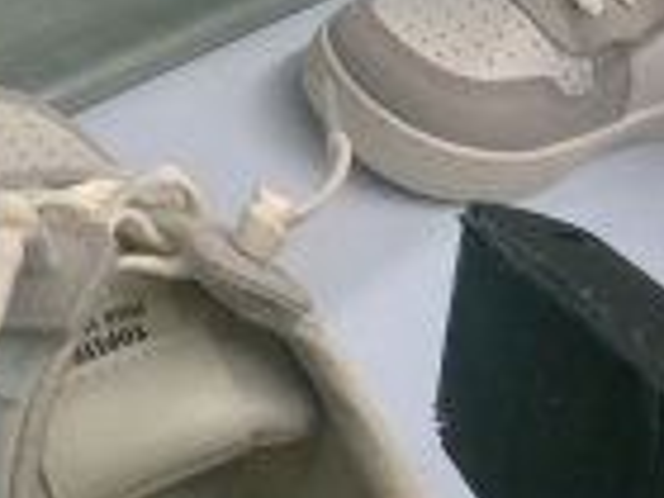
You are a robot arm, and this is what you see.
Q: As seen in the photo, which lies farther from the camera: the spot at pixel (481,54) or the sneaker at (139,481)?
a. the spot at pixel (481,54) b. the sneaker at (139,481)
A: a
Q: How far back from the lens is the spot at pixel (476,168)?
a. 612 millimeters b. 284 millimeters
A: b
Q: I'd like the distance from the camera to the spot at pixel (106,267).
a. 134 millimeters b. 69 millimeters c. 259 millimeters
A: a
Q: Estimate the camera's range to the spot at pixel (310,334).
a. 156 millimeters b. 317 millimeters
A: a
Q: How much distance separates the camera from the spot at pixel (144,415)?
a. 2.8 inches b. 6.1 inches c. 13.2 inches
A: b
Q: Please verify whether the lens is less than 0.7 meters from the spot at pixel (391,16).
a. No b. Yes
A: b
